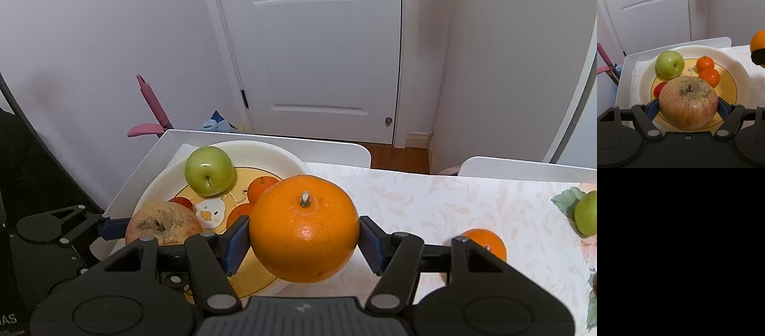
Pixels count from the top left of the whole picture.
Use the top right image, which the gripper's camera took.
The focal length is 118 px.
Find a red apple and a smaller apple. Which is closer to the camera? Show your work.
Red apple: at (688, 105), depth ≈ 10.8 cm
Smaller apple: at (669, 64), depth ≈ 20.5 cm
Comparison: 10.8 < 20.5
Closer: red apple
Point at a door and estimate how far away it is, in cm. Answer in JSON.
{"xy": [646, 3], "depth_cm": 85.5}
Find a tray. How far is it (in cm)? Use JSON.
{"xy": [627, 64], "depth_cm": 23.9}
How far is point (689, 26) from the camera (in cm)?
113.3
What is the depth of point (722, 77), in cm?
23.0
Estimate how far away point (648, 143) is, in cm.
5.1
